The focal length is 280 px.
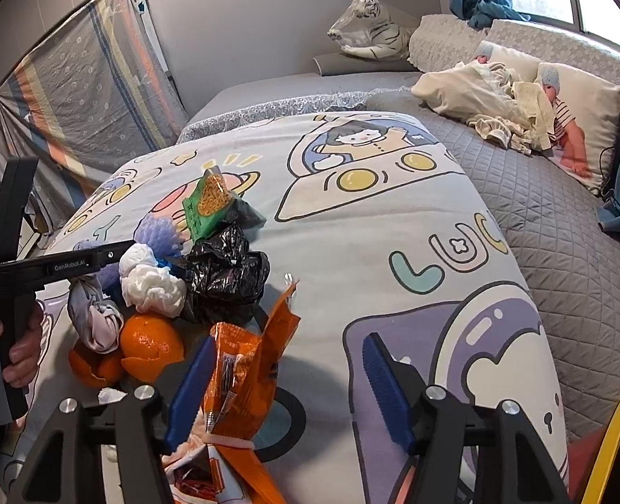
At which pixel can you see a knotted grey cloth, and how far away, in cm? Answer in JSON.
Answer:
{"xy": [95, 314], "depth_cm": 15.2}

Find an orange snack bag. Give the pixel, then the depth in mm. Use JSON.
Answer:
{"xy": [244, 370], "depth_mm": 116}

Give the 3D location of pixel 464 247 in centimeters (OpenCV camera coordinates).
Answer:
(13.1, -0.5, 21.0)

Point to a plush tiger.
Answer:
(372, 30)

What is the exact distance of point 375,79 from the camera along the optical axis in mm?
1389

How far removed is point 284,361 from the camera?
0.548 feet

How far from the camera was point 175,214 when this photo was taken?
1.081 feet

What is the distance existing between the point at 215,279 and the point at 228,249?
0.042m

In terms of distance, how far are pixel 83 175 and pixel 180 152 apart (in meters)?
1.920

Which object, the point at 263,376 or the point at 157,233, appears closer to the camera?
the point at 263,376

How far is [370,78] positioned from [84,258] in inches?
68.81

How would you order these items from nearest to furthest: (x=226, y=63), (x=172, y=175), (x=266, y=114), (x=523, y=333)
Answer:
1. (x=523, y=333)
2. (x=172, y=175)
3. (x=266, y=114)
4. (x=226, y=63)

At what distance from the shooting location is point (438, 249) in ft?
0.696

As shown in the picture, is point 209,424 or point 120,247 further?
point 120,247

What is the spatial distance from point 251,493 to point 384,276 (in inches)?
6.54

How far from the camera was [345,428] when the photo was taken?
12.8 cm

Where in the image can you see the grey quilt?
(562, 224)

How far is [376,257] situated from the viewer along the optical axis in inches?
8.55

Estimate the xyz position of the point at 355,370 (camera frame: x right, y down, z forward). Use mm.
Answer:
(28, 70, 154)

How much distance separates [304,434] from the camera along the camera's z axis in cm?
12.9

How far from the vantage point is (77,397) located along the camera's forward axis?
0.496 feet
